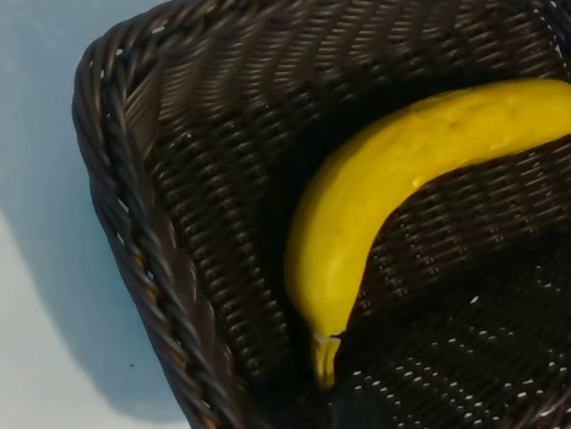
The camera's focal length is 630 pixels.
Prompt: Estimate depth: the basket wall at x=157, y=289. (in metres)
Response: Close to 0.109 metres.

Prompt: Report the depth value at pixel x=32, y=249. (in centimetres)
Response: The depth is 13.4 centimetres.

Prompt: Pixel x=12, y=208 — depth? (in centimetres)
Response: I'd estimate 13.3 centimetres.

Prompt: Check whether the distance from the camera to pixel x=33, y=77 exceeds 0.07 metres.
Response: yes

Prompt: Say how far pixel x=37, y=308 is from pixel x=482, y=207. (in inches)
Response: 4.2 inches or so.

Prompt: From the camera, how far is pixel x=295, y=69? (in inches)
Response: The camera is 5.5 inches from pixel x=295, y=69.

